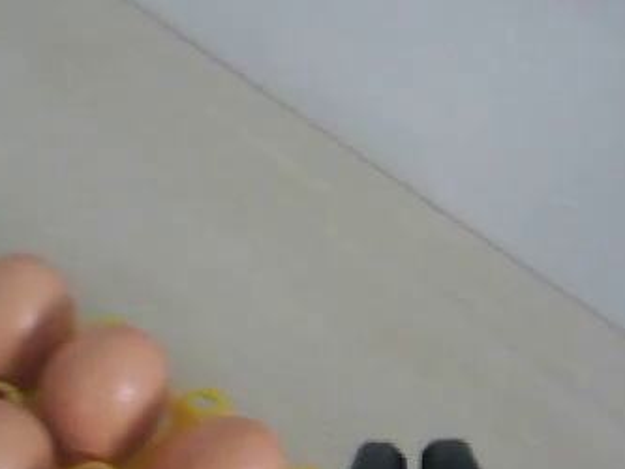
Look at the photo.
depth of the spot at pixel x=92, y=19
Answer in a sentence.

The spot at pixel x=92, y=19 lies at roughly 63 cm from the camera.

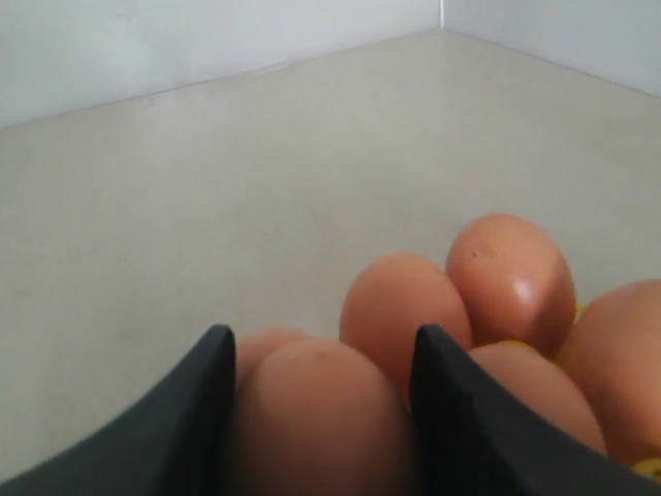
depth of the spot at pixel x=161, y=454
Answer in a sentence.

The spot at pixel x=161, y=454 lies at roughly 7 cm from the camera.

